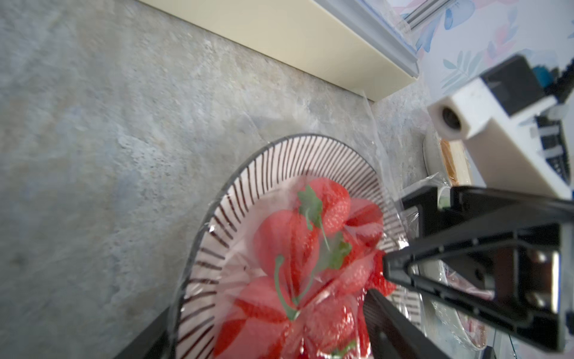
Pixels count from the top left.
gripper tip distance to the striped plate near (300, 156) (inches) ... 3.4
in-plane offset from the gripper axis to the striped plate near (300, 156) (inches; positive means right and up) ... [0.5, 1.5]
